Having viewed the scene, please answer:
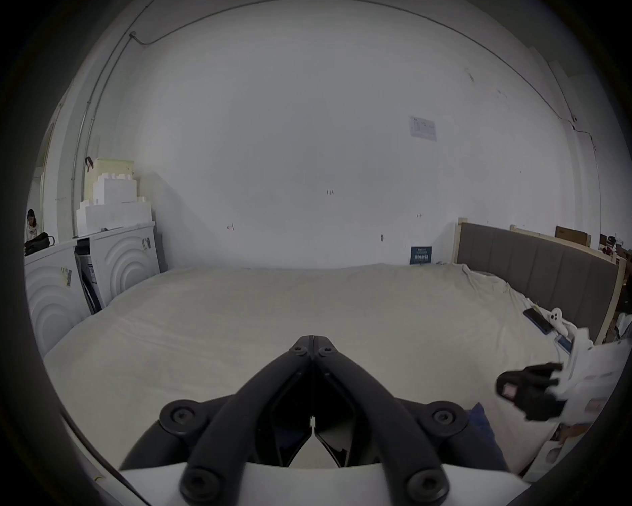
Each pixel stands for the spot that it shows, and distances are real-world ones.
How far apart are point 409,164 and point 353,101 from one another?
1.846 feet

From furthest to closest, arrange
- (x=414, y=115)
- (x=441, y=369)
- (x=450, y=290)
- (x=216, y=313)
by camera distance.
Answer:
1. (x=414, y=115)
2. (x=450, y=290)
3. (x=216, y=313)
4. (x=441, y=369)

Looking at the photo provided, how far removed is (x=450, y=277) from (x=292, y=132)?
1.260 meters

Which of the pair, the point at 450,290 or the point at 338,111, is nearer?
the point at 450,290

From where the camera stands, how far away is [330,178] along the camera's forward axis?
3.604 feet

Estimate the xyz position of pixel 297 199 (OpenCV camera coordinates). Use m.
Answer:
(-0.112, -0.327, 1.125)

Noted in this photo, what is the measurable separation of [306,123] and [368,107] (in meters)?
0.431

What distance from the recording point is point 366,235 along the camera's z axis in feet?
3.865

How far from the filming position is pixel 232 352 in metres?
0.421

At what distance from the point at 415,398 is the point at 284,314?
0.472 metres

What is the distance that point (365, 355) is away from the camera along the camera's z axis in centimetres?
42.8

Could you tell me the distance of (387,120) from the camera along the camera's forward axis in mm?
1004

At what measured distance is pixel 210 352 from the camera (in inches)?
16.17

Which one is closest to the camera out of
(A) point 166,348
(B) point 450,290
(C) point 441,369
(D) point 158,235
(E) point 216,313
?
(C) point 441,369

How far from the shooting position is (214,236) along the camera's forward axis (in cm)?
116.8

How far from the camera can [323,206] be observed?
1137 mm

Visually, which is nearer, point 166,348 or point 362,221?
point 166,348

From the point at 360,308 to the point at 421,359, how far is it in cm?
30.0

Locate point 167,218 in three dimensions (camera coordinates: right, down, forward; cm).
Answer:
(-111.4, -26.3, 113.3)

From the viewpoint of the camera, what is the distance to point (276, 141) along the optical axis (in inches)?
40.88

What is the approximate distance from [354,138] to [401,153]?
1.062ft

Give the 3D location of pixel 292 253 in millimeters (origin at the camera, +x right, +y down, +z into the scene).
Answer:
(-147, 0, 1197)

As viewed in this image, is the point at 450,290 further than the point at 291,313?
Yes
